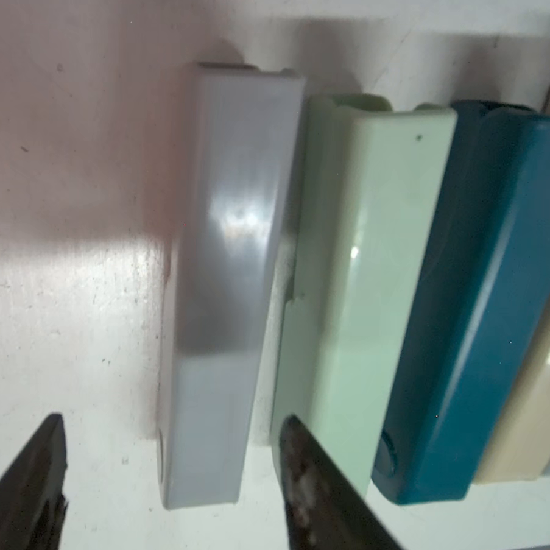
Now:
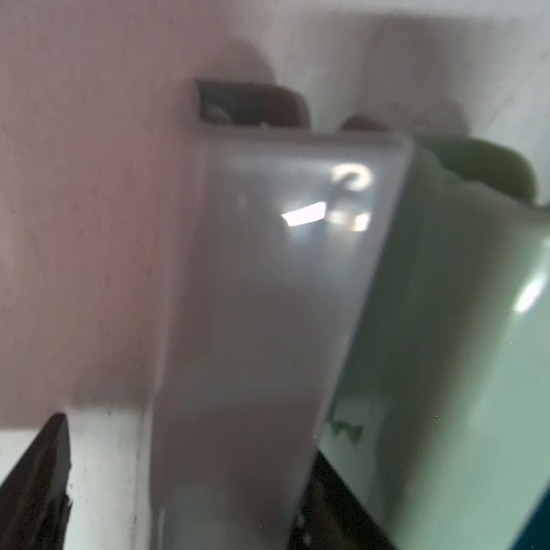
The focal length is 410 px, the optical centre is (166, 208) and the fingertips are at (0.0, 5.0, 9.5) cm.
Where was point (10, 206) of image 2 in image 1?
[73, 148]
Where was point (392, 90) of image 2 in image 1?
[310, 65]
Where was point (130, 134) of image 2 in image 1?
[150, 97]
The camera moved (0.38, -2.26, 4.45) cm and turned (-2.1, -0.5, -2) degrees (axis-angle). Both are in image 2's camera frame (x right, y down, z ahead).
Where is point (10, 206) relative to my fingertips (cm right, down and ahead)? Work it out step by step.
Same point in image 1: (73, 148)
Lens distortion: small
Without the rotation = (73, 148) rotated by (2.1, 0.5, 2) degrees = (79, 130)
Disparity in y = 130 - 206 = -76 px
Pixels from centre = 130 - 208 = -78 px
Depth = (focal length * move down - pixels from centre * move ahead) / disparity = (410 * (-2.26) - (-78) * 4.45) / (-76) = (-926.6 - (-347.1)) / (-76) = -579.5 / (-76) = 7.6 cm
Right of the camera = (x - centre x) * depth / focal length = (10 - 166) * 7.6 / 410 = -2.9 cm
Down from the camera = (y - centre y) * depth / focal length = (206 - 208) * 7.6 / 410 = 0.0 cm
From the fingertips = (right, down, depth) - fingertips = (-2.9, 0.0, 7.6) - (0.0, 5.0, 9.5) = (-2.9, -5.0, -1.9) cm
Between the fingers? no
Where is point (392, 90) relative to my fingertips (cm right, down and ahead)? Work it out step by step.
Same point in image 1: (310, 65)
Lens distortion: small
Without the rotation = (310, 65) rotated by (2.1, 0.5, 2) degrees = (321, 53)
Disparity in x = 321 - 392 = -71 px
Pixels from centre = 321 - 166 = 155 px
Depth = (focal length * move right - pixels from centre * move ahead) / disparity = (410 * 0.38 - 155 * 4.45) / (-71) = (155.8 - 689.75) / (-71) = -533.95 / (-71) = 7.5 cm
Right of the camera ~ 4.2 cm
Down from the camera ~ -2.0 cm
From the fingertips = (right, down, depth) - fingertips = (4.2, -2.0, 7.5) - (0.0, 5.0, 9.5) = (4.2, -7.0, -2.0) cm
Between the fingers? no
